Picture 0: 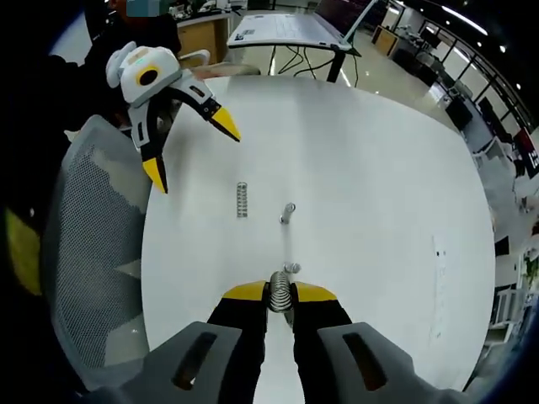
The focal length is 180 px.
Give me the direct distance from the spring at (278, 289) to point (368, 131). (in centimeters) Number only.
39.3

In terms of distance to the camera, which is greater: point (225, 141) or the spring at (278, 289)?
point (225, 141)

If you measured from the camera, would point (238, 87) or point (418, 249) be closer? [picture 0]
point (418, 249)

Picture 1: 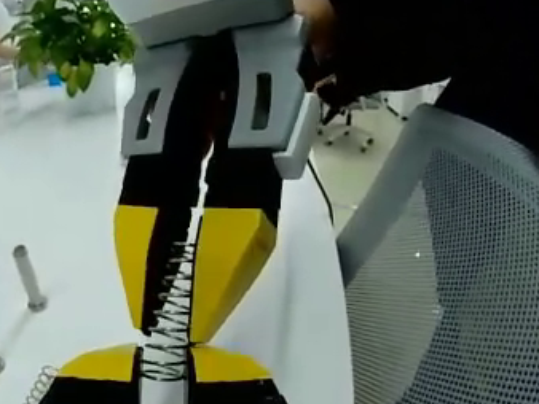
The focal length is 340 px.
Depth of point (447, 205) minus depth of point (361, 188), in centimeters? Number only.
-221.7

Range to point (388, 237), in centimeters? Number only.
31.7

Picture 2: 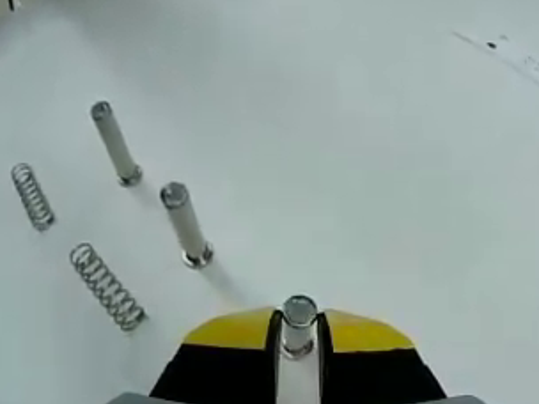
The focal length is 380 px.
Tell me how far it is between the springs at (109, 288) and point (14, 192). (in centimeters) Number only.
11.0

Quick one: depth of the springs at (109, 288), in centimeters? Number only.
18.4

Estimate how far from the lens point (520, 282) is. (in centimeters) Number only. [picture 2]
17.9

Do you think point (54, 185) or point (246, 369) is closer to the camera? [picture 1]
point (246, 369)

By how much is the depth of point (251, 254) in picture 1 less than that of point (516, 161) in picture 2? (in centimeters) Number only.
12.0

